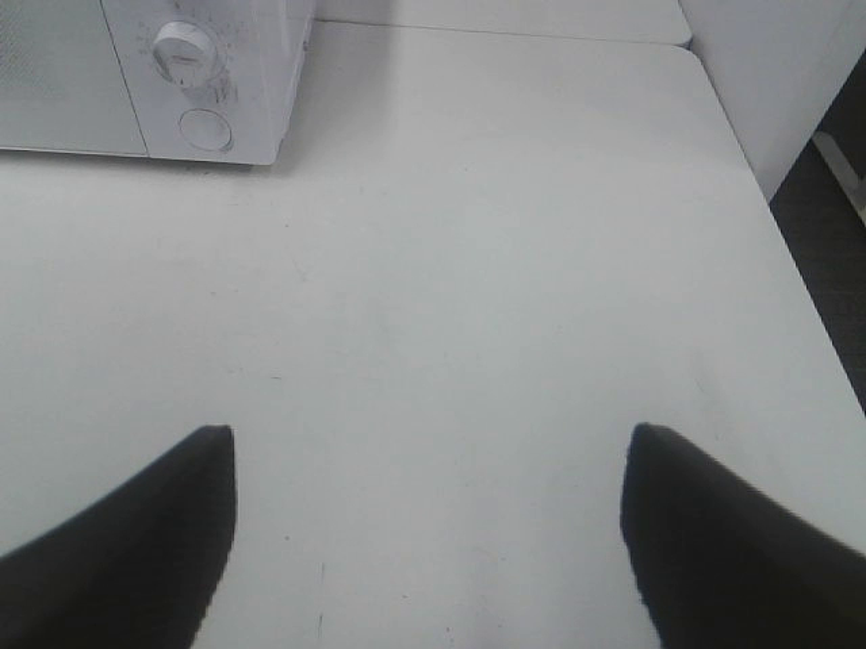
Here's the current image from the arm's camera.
width of the round button near (206, 129)? Answer in meters.
Roughly 0.035 m

